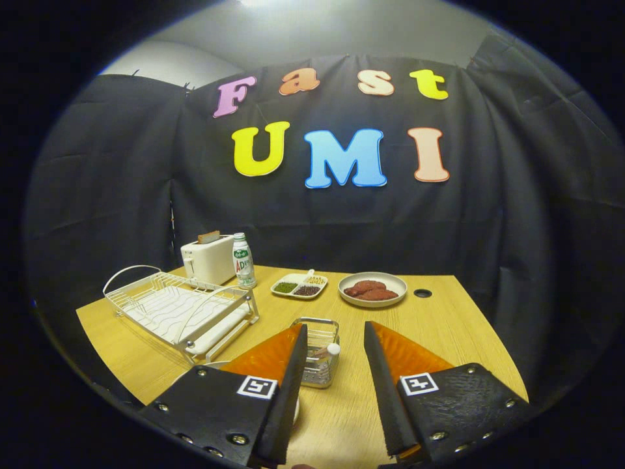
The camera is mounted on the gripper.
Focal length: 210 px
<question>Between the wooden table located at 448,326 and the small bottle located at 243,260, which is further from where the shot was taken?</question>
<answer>The small bottle</answer>
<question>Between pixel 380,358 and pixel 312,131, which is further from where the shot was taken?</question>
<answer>Pixel 312,131</answer>
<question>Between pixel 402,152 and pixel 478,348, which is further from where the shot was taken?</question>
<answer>Pixel 402,152</answer>
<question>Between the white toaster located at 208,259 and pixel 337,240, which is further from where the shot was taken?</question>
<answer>Pixel 337,240</answer>
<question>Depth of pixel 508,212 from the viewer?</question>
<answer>About 59.3 cm</answer>
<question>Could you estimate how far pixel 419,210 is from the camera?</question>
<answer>About 79.9 cm</answer>
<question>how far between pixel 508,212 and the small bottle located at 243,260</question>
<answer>About 102.8 cm</answer>
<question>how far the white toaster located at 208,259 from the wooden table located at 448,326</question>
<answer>About 68.9 cm</answer>
